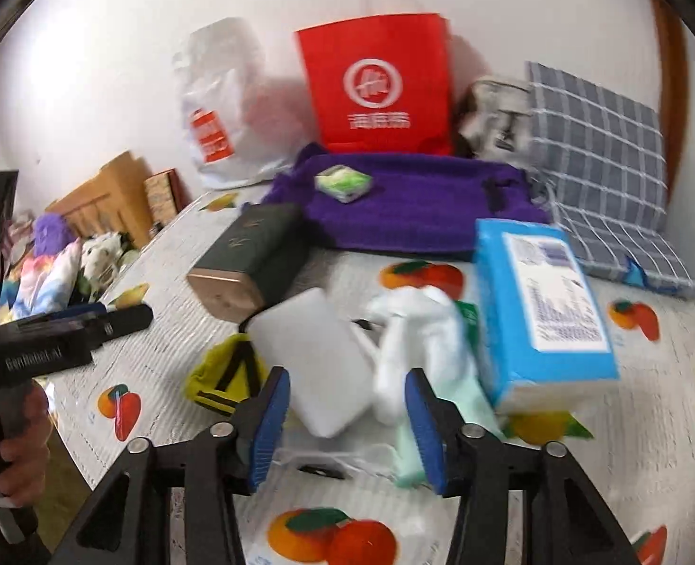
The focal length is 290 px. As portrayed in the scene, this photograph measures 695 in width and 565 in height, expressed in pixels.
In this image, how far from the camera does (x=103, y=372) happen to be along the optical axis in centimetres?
24.6

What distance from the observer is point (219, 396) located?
0.192 meters

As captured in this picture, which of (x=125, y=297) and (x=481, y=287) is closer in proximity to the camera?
(x=481, y=287)

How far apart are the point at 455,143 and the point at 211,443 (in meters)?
0.503

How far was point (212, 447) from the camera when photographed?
0.206ft

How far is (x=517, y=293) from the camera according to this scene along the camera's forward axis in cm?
17.5

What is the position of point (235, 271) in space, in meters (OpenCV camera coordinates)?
(-0.093, -0.010, 0.232)

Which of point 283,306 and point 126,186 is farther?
point 126,186

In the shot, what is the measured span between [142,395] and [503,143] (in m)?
0.568

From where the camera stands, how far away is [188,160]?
0.722 metres

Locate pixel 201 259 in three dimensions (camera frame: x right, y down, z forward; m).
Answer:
(-0.140, -0.024, 0.257)

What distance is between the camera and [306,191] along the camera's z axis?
0.426 m

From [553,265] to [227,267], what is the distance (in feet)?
0.880

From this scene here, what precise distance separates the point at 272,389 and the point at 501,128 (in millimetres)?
467

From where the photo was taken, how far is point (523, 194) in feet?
1.023

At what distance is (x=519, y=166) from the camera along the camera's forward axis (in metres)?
0.363

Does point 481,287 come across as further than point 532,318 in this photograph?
Yes

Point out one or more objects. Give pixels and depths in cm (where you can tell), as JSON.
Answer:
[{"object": "grey-and-white checked cloth", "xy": [597, 167]}, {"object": "red paper bag", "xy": [379, 87], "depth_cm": 37.8}, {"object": "crumpled white cloth", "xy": [413, 338], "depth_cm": 18.5}, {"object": "purple knit", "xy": [413, 205], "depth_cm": 37.0}, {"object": "light-blue tissue pack", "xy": [545, 309], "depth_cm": 16.1}, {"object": "smooth white pack", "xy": [316, 357], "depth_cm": 16.8}]
